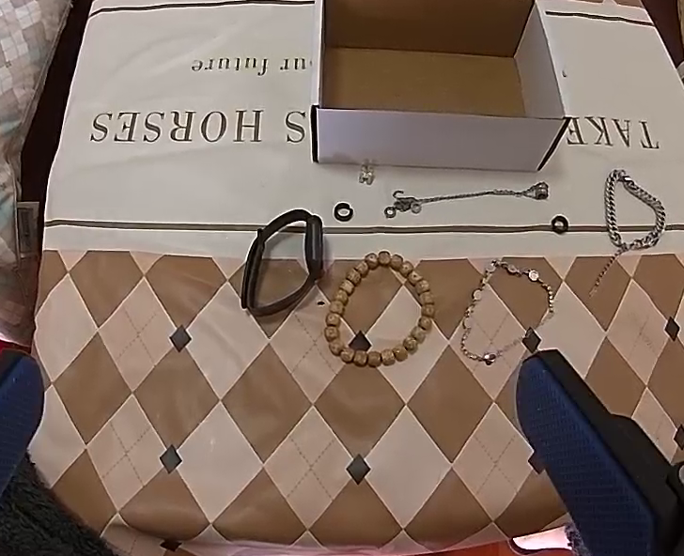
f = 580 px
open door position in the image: Not in view.
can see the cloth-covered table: Yes.
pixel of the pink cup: Not in the image.
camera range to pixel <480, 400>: 0.38 m.
